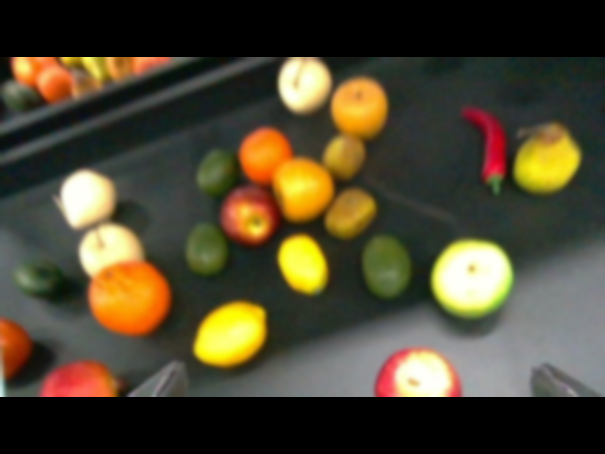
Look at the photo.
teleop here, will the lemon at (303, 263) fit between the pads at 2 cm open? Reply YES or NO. NO
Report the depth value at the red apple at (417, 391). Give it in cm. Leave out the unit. 40.8
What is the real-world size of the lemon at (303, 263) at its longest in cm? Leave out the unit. 8.8
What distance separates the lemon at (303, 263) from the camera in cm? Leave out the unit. 54.4
